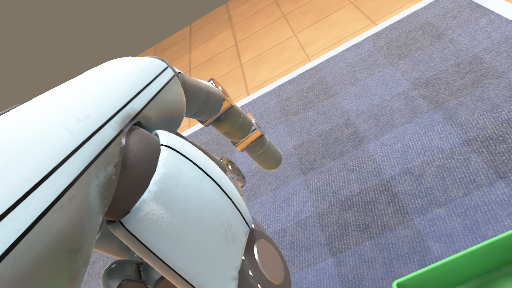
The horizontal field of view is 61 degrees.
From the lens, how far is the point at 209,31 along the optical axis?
12.256ft

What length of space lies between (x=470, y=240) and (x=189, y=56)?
2.756 metres

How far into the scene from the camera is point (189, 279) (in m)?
0.113

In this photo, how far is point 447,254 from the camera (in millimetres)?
1191

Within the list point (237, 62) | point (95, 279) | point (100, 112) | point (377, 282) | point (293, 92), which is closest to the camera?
point (100, 112)

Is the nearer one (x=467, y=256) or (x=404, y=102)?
(x=467, y=256)

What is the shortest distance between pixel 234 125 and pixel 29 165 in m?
0.152

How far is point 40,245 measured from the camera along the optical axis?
66 millimetres

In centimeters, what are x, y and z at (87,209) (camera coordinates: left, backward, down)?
(3.1, -7.9, 1.2)

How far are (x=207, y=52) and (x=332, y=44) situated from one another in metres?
1.230

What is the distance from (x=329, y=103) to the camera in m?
2.007

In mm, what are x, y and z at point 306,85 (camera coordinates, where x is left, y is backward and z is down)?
(-257, -2229, -298)

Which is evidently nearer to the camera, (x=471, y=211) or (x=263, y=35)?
(x=471, y=211)

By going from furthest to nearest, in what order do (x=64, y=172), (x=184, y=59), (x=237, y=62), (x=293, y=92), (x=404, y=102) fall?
(x=184, y=59) > (x=237, y=62) > (x=293, y=92) > (x=404, y=102) > (x=64, y=172)

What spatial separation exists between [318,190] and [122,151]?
1.555 metres

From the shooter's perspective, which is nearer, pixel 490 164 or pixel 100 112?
pixel 100 112

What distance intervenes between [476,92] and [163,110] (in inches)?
66.60

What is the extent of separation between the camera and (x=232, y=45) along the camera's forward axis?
3.219 metres

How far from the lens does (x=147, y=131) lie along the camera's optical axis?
4.45 inches

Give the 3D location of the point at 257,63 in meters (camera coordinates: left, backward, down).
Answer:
(-0.009, -2.767, -0.509)

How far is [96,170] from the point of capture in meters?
0.088

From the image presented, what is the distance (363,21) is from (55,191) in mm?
2582

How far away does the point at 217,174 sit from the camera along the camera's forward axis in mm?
116
